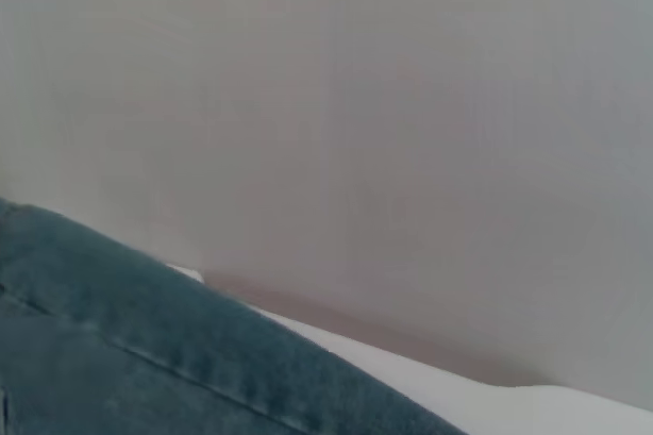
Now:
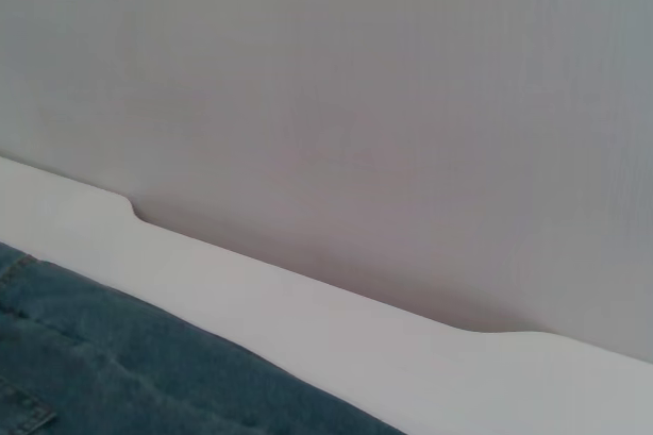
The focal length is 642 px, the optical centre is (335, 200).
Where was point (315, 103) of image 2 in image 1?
[359, 193]
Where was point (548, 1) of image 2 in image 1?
[540, 117]
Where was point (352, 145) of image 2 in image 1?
[391, 227]
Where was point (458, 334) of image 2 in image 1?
[486, 387]
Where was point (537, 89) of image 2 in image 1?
[537, 183]
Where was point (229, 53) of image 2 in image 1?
[289, 154]
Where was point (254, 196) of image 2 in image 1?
[309, 270]
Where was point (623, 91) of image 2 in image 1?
[605, 185]
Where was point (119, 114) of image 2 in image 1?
[196, 203]
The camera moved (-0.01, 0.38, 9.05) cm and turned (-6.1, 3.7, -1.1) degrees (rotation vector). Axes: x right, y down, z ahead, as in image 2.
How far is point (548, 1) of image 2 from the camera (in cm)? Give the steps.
Match in image 1: (540, 117)
Lens distortion: small
With the camera's turn undone = (540, 117) rotated by (6.1, -3.7, 1.1) degrees = (501, 52)
Parallax in y = 52 − 1 = 51 px
Pixels from centre = 52 − 200 = -148 px
Depth = (focal length × move down − pixels from centre × move ahead) / parallax = (642 × 0.38 − (-148) × 9.05) / 51 = (243.96 − (-1339.4)) / 51 = 1583.36 / 51 = 31.0 cm
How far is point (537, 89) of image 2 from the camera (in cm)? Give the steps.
Match in image 1: (537, 183)
Lens distortion: small
With the camera's turn undone = (537, 183) rotated by (6.1, -3.7, 1.1) degrees = (495, 119)
Parallax in x = 495 − 537 = -42 px
Pixels from centre = 495 − 335 = 160 px
Depth = (focal length × move right − pixels from centre × move ahead) / parallax = (642 × (-0.01) − 160 × 9.05) / (-42) = (-6.42 − 1448) / (-42) = -1454.42 / (-42) = 34.6 cm
